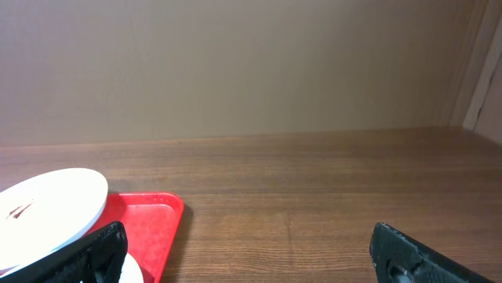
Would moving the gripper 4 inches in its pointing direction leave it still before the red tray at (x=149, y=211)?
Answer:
Yes.
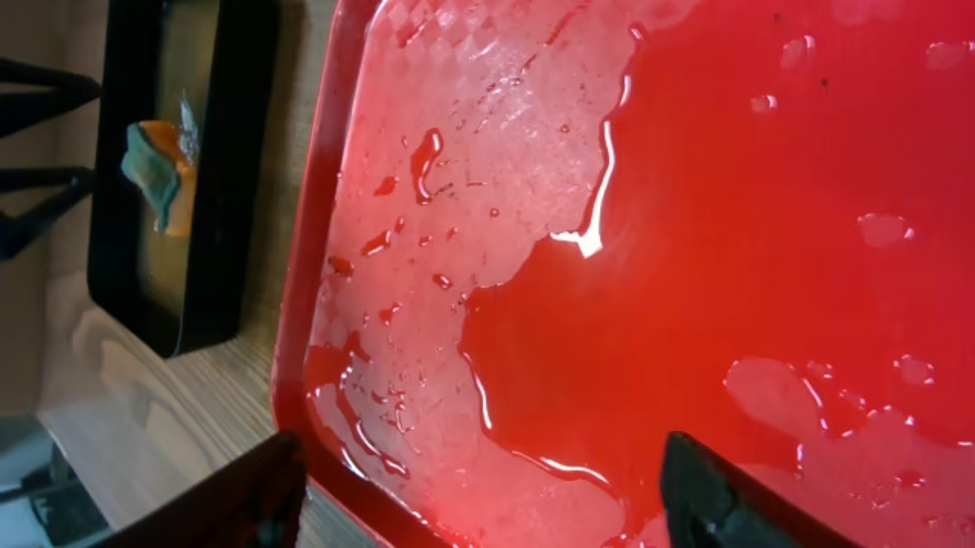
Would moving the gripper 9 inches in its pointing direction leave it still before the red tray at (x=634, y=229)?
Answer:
No.
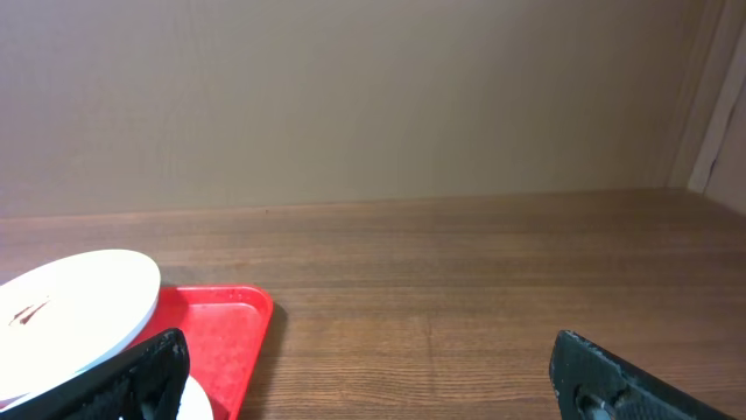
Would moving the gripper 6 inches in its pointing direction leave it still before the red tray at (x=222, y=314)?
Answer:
Yes.
